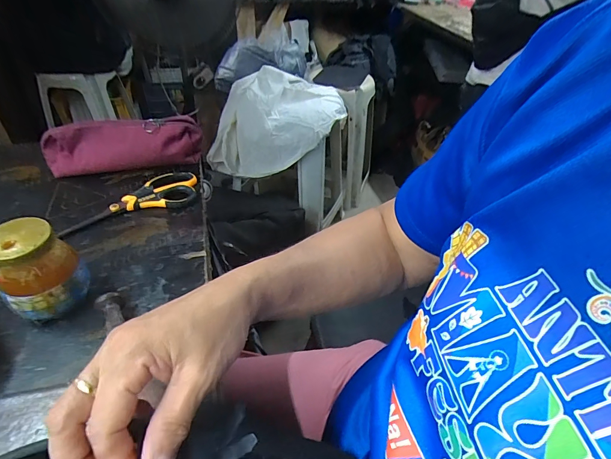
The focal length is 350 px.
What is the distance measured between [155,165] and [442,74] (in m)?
1.502

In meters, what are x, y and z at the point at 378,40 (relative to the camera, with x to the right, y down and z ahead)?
(0.311, -0.804, 1.508)

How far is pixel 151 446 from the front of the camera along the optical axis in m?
0.195

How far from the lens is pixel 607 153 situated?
0.159 metres

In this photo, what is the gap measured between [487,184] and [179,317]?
0.673 ft

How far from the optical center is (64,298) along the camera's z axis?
0.343 metres

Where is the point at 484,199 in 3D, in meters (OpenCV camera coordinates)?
(0.112, -0.019, 0.221)

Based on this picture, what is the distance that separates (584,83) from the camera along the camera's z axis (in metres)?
0.177

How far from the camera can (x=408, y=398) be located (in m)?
0.234

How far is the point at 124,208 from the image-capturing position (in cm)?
49.4

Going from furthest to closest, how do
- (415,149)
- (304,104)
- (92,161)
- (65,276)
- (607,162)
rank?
1. (415,149)
2. (304,104)
3. (92,161)
4. (65,276)
5. (607,162)

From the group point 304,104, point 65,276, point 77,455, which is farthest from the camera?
point 304,104

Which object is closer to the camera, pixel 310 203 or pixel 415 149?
pixel 310 203

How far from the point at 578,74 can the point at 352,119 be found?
124.9 centimetres

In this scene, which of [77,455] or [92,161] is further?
[92,161]

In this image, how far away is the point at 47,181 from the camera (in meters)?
0.552

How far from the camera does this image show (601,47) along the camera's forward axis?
0.569 feet

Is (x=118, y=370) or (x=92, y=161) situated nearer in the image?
(x=118, y=370)

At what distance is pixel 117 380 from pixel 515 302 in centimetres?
21.7

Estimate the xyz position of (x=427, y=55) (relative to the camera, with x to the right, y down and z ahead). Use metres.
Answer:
(0.567, -0.804, 1.640)

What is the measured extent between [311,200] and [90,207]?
84.6cm

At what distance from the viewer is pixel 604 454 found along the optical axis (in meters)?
0.138

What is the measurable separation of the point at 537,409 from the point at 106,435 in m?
0.213
